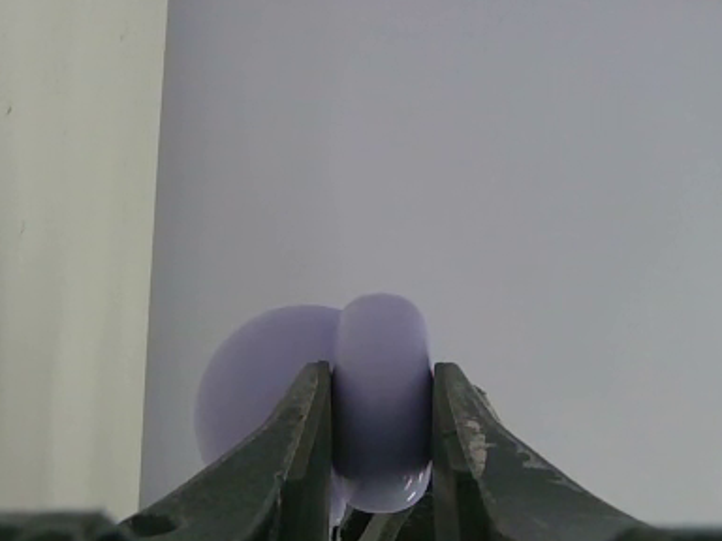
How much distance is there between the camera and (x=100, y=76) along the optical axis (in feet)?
1.560

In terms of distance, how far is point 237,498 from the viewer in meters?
0.082

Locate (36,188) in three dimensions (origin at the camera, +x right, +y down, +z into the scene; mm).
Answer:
(-159, -40, 366)

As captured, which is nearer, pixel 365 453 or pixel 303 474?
pixel 303 474

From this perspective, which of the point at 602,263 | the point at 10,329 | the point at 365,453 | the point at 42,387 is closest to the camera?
the point at 365,453

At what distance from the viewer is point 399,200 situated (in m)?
0.798

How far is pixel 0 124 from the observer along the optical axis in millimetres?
315

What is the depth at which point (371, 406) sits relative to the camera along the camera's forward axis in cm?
13.7

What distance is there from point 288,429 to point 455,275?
0.711m

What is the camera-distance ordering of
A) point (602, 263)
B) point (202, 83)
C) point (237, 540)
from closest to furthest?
point (237, 540) → point (202, 83) → point (602, 263)

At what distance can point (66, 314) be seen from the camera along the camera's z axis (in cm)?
43.1

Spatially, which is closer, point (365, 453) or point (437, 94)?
point (365, 453)

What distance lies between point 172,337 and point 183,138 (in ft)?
0.681

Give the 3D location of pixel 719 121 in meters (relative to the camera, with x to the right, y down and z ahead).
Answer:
(0.417, -0.174, 0.834)

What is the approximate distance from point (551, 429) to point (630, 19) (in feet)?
1.555

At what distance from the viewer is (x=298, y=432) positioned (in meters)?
0.104

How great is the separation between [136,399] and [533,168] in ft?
1.570

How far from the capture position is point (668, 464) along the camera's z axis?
2.755 ft

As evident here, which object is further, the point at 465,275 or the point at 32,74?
the point at 465,275

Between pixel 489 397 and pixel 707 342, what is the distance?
0.888ft

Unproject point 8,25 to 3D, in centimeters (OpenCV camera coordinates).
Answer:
(-14.9, -10.4, 31.5)

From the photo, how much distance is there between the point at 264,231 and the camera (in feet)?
2.568
